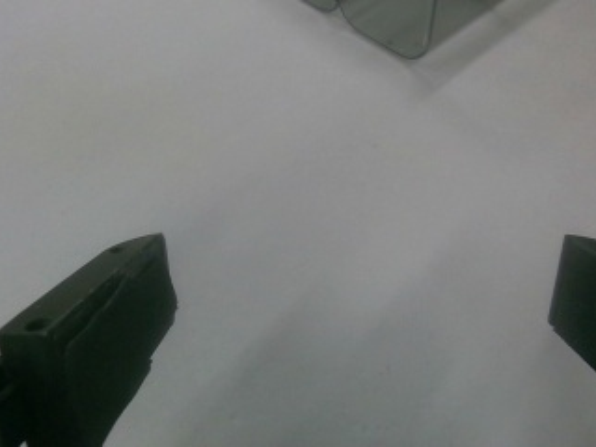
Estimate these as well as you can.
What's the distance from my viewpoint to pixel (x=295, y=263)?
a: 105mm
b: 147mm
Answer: b
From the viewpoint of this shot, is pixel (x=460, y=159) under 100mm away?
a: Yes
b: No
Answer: b
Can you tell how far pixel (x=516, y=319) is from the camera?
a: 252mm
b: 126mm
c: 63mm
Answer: b
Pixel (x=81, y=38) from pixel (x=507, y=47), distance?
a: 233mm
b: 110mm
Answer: a
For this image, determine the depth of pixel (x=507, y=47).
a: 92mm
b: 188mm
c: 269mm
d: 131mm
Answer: b
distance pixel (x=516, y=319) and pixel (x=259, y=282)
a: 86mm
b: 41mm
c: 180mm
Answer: a
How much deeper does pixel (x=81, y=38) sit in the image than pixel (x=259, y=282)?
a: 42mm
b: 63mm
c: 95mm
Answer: c
